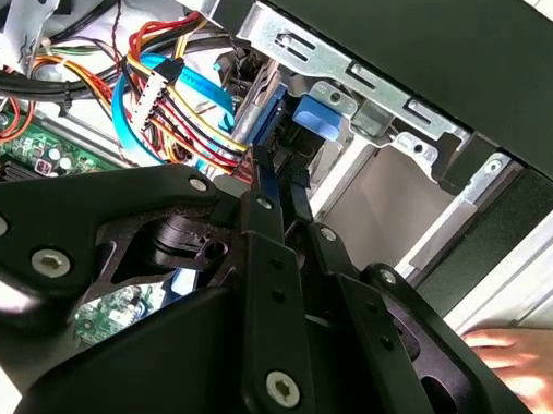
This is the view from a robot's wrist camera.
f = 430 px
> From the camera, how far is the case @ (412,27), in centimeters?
12.9 centimeters
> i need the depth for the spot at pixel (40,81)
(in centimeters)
23.9 centimeters
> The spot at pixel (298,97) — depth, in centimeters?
15.6 centimeters
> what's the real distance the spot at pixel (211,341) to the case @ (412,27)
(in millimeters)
106 millimeters
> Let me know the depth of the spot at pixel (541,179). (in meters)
0.149 meters
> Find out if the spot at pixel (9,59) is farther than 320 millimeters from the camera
No
